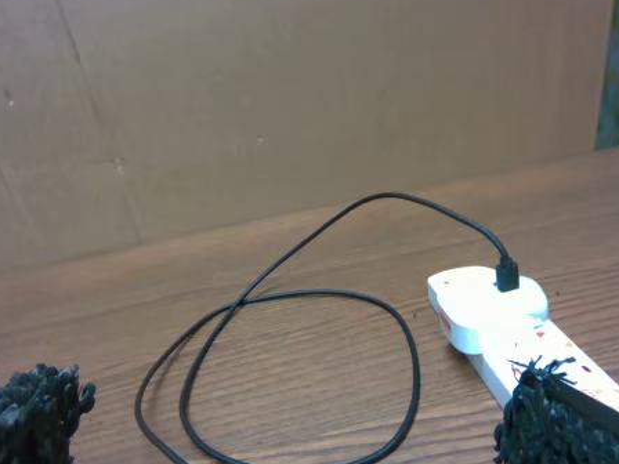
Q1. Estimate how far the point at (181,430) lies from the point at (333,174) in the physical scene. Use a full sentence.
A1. The actual distance between the point at (333,174) and the point at (181,430) is close to 397 mm.

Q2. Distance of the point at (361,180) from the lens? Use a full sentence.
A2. The distance from the camera to the point at (361,180) is 634 mm.

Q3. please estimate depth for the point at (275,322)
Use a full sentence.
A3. The depth of the point at (275,322) is 418 mm.

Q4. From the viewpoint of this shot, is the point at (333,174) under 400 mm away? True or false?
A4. False.

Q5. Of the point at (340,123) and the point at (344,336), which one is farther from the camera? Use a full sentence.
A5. Of the point at (344,336) and the point at (340,123), the one sitting further away is the point at (340,123).

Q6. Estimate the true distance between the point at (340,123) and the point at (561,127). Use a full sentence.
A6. The point at (561,127) lies at a distance from the point at (340,123) of about 314 mm.

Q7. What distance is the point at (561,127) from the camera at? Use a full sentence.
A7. The distance from the camera to the point at (561,127) is 632 mm.

